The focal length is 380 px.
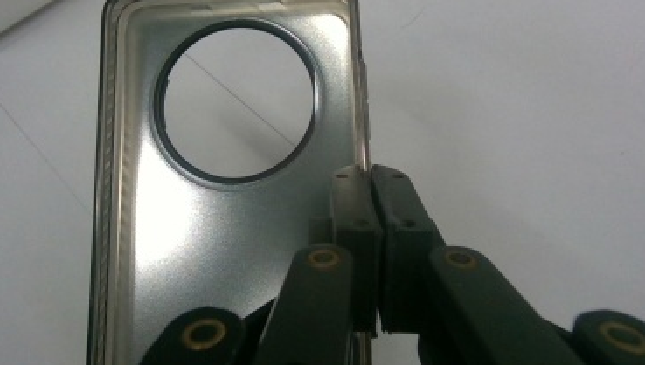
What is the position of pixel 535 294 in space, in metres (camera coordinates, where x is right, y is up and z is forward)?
(0.088, -0.046, 0.154)

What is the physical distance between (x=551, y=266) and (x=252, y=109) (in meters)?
0.158

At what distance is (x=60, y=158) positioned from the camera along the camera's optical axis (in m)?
0.199

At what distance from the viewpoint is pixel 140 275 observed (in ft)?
0.313

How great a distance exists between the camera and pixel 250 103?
201mm

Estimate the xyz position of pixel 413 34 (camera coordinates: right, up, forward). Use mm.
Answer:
(51, 83, 209)

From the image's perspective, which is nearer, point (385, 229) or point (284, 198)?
point (385, 229)

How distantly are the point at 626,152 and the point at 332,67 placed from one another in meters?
0.157

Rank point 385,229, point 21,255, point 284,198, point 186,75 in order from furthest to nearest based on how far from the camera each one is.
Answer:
point 186,75 > point 21,255 > point 284,198 > point 385,229

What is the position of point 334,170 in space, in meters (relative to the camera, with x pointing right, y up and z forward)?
(0.003, 0.003, 0.099)

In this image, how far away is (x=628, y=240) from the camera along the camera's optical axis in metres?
0.158

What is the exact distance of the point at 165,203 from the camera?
9.8 centimetres

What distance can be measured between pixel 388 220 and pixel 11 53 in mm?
265

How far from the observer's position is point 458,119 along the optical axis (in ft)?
0.613

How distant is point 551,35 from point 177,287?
8.62 inches

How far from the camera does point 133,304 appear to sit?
9.4cm

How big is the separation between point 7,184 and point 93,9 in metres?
0.117

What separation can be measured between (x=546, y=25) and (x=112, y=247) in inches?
9.05

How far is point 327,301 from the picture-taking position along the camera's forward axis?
5.8 cm

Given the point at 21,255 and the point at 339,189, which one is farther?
the point at 21,255

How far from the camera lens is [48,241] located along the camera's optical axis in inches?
7.17

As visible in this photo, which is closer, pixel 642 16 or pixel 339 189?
pixel 339 189

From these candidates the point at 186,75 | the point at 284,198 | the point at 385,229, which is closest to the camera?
the point at 385,229
